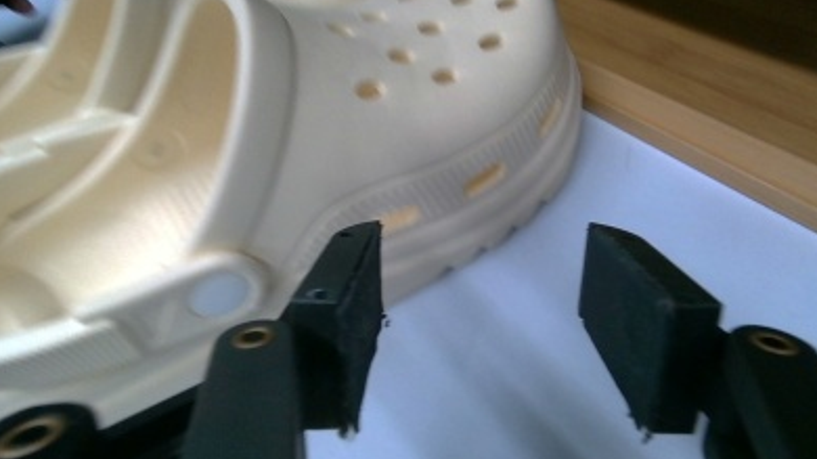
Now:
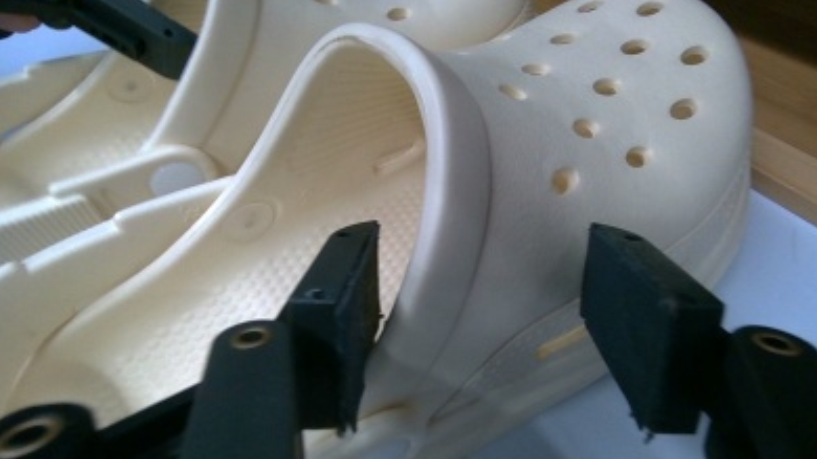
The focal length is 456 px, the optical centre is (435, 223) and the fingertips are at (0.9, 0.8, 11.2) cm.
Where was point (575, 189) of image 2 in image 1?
[381, 98]
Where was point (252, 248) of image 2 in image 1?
[163, 176]
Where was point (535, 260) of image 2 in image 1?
[341, 148]
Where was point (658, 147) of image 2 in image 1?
[464, 70]
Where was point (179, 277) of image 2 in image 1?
[100, 196]
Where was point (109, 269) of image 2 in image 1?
[38, 184]
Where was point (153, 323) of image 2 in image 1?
[81, 236]
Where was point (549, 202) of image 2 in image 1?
[354, 106]
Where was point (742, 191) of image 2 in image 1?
[563, 110]
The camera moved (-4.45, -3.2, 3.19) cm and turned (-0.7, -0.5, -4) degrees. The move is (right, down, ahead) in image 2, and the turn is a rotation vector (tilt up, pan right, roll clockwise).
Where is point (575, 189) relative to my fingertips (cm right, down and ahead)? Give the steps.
Match in image 1: (381, 98)
Lens distortion: small
Corrected for the turn = (381, 98) rotated by (0.7, 0.5, 4) degrees = (394, 89)
Parallax in x = 394 − 575 = -181 px
Pixels from centre = 394 − 435 = -41 px
Depth = (focal length × move right − pixels from centre × move ahead) / parallax = (456 × (-4.45) − (-41) × 3.19) / (-181) = (-2029.2 − (-130.79)) / (-181) = -1898.41 / (-181) = 10.5 cm
Right of the camera = (x − centre x) × depth / focal length = (575 − 435) × 10.5 / 456 = 3.2 cm
Down from the camera = (y − centre y) × depth / focal length = (189 − 223) × 10.5 / 456 = -0.8 cm
From the fingertips = (right, down, depth) − fingertips = (3.2, -0.8, 10.5) − (0.9, 0.8, 11.2) = (2.3, -1.6, -0.7) cm
Is that point where the fingertips would close? maybe
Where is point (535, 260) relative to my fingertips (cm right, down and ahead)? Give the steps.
Match in image 1: (341, 148)
Lens distortion: small
Corrected for the turn = (341, 148) rotated by (0.7, 0.5, 4) degrees = (351, 136)
Parallax in x = 351 − 535 = -184 px
Pixels from centre = 351 − 435 = -84 px
Depth = (focal length × move right − pixels from centre × move ahead) / parallax = (456 × (-4.45) − (-84) × 3.19) / (-184) = (-2029.2 − (-267.96)) / (-184) = -1761.24 / (-184) = 9.6 cm
Right of the camera = (x − centre x) × depth / focal length = (535 − 435) × 9.6 / 456 = 2.1 cm
Down from the camera = (y − centre y) × depth / focal length = (260 − 223) × 9.6 / 456 = 0.8 cm
From the fingertips = (right, down, depth) − fingertips = (2.1, 0.8, 9.6) − (0.9, 0.8, 11.2) = (1.2, 0.0, -1.6) cm
Is that point where the fingertips would close? yes
